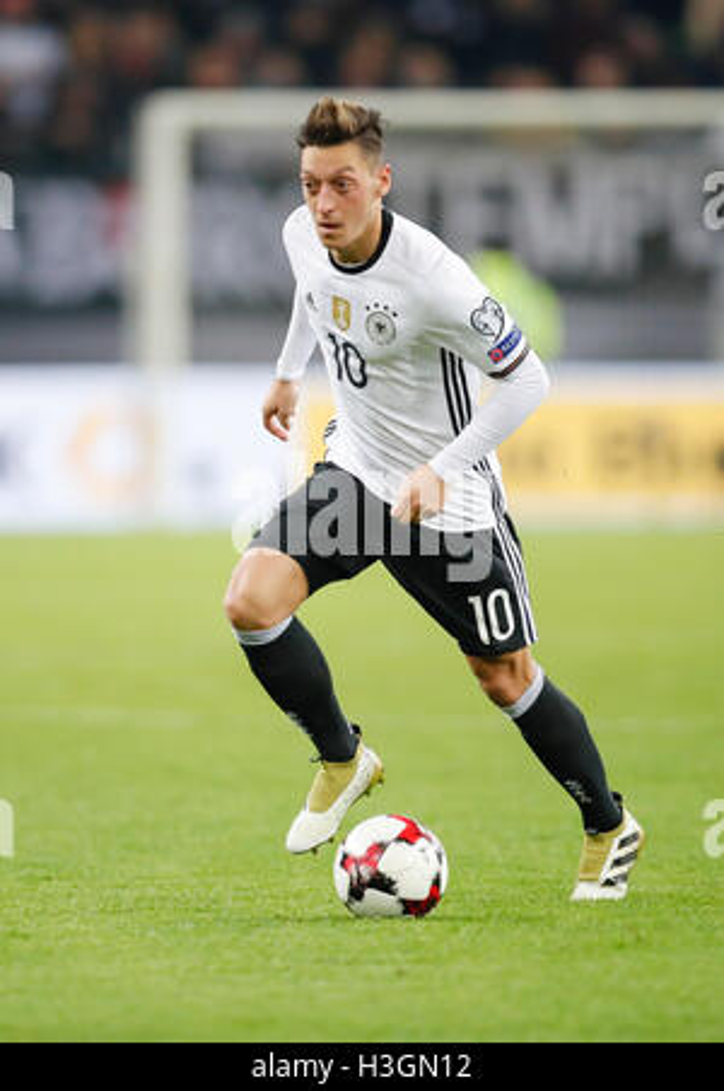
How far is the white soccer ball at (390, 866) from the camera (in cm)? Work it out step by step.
Edge pixels: (332, 865), (448, 865)
Physical span ≈ 30.2 cm
Apparent span = 448 - 332 = 116 px
Focal length ≈ 4160 px
Depth = focal length · physical span / apparent span = 4160 · 30.2 / 116 = 1083.0 cm
